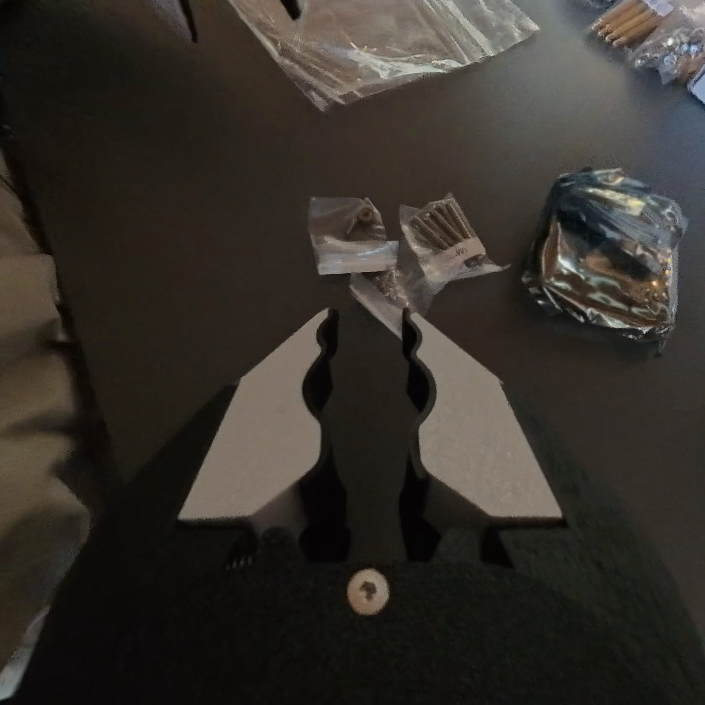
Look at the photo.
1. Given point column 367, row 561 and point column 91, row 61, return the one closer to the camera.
point column 367, row 561
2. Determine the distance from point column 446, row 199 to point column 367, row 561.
18.2 centimetres
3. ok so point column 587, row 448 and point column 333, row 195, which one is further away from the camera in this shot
point column 333, row 195
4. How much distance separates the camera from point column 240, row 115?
21.6 centimetres
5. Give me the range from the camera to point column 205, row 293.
18.1 centimetres
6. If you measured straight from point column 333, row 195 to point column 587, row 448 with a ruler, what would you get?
18.3 centimetres
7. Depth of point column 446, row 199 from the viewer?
18.9 centimetres
